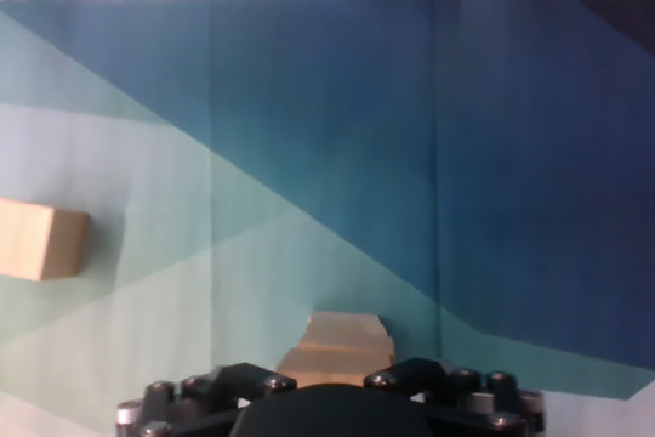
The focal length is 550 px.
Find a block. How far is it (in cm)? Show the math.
Pixel: (29, 236)
Endpoints: (22, 278), (35, 205)
Apparent size = √((35 − 22)² + (278 − 205)²) = 74 px
True size ≈ 6.0 cm
Depth = focal length × true size ÷ apparent size = 550 × 6.0 ÷ 74 = 44.6 cm
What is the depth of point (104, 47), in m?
0.512
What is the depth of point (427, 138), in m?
0.499
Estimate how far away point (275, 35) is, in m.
0.508
